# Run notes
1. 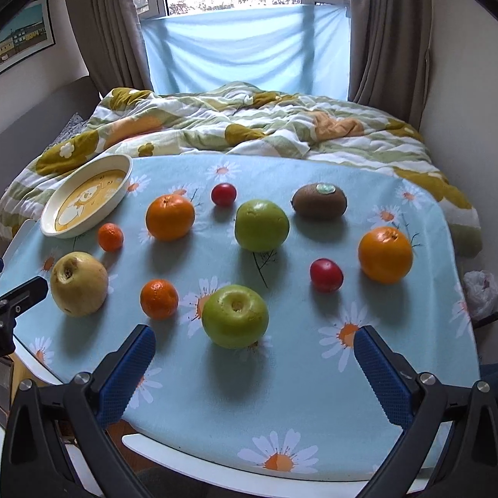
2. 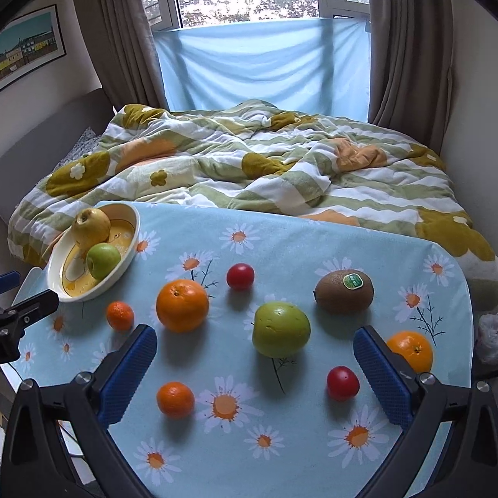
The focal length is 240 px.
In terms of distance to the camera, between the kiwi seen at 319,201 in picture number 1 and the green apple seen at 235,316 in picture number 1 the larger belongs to the kiwi.
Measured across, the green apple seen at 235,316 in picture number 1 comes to five centimetres.
